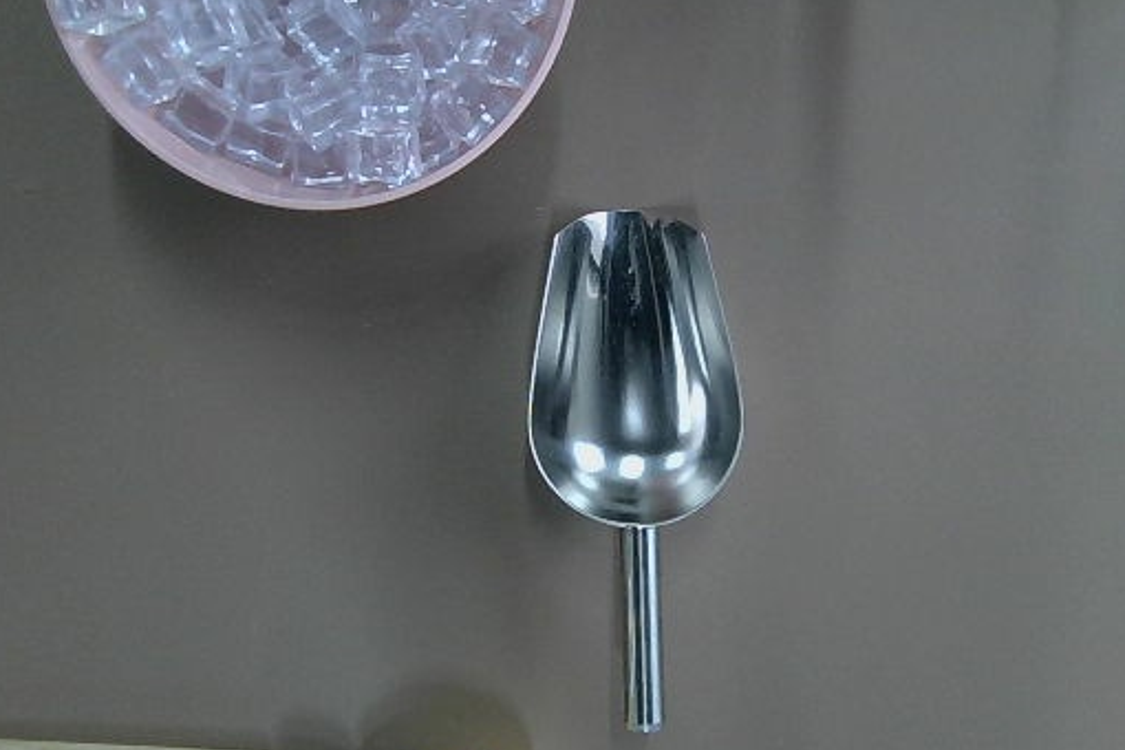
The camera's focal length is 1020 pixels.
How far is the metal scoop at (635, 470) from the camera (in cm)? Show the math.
True size ≈ 23.7 cm
Edge pixels: (635, 212), (635, 729)
Apparent size = 729 - 212 = 517 px
Distance from the camera = focal length · true size / apparent size = 1020 · 23.7 / 517 = 46.8 cm
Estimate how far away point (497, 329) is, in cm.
49.0
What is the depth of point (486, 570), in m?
0.506
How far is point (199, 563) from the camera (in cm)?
49.8
